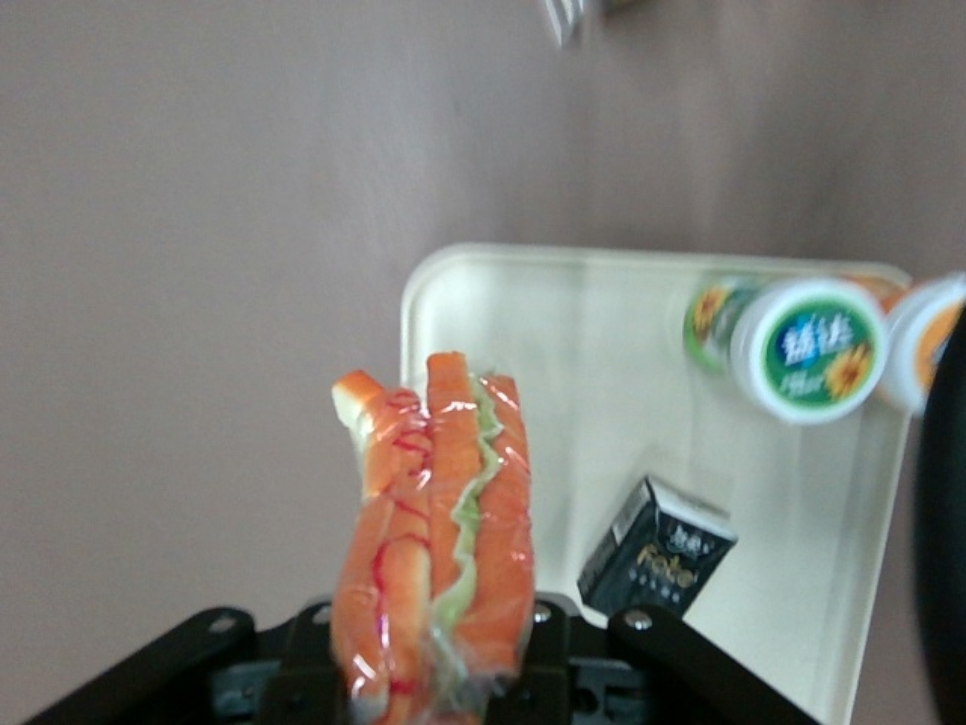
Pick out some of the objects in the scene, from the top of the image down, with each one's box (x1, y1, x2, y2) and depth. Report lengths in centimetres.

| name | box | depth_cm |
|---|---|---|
| white tray | [401, 245, 909, 723] | 30.1 |
| white lid plastic canister | [880, 273, 966, 415] | 21.7 |
| white lid plastic canister | [729, 278, 888, 424] | 21.8 |
| black small box | [578, 474, 738, 616] | 29.2 |

